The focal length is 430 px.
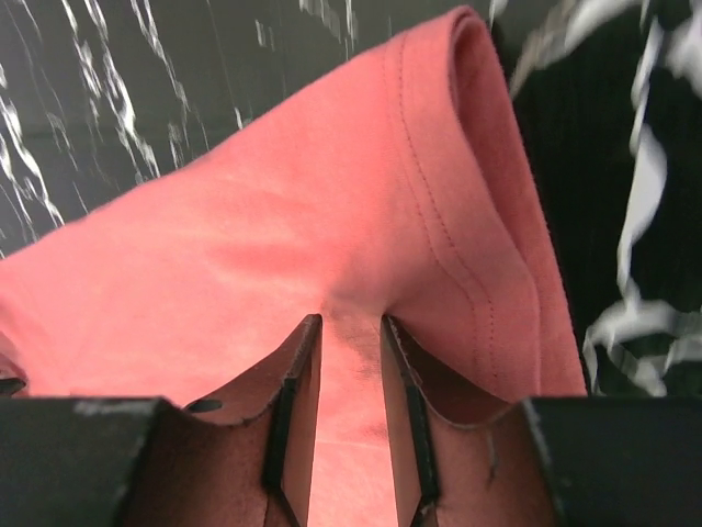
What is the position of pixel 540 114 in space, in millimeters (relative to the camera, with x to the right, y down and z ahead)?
(46, -38, 105)

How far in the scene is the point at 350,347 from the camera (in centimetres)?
15.7

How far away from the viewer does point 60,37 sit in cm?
21.7

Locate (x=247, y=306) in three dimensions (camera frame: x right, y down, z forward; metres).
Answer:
(-0.046, 0.016, 0.183)

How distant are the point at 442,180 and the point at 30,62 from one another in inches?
10.42

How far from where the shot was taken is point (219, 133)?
172 mm

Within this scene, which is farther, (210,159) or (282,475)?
(210,159)

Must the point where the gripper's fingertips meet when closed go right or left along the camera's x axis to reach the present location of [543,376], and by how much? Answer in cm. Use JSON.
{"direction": "right", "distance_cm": 5.3}

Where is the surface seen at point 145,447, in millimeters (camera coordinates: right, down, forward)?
(-16, 14, 32)

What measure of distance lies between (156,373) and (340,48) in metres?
0.218

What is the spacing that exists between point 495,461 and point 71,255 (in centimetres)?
29.7

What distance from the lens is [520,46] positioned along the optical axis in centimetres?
10.3

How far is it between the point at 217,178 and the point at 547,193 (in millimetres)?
117

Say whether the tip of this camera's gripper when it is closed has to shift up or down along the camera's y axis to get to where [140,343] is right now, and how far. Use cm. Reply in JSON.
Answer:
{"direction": "down", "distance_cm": 2.5}

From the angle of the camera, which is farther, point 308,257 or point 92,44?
point 92,44

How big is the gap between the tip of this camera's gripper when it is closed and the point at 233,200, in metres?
0.066

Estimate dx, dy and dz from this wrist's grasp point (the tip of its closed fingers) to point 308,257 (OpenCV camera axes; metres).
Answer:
(-0.015, -0.023, 0.003)

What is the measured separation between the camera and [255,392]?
8.3cm

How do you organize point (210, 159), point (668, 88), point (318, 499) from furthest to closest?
1. point (318, 499)
2. point (210, 159)
3. point (668, 88)

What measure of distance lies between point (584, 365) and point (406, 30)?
105 mm

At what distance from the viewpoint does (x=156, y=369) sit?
258mm

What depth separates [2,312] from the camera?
1.194ft

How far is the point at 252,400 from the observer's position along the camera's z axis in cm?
7.7

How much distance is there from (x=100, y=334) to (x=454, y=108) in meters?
0.277

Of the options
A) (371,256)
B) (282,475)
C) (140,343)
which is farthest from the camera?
(140,343)

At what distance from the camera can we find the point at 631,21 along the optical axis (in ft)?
0.295

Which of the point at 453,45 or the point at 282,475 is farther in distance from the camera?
the point at 453,45
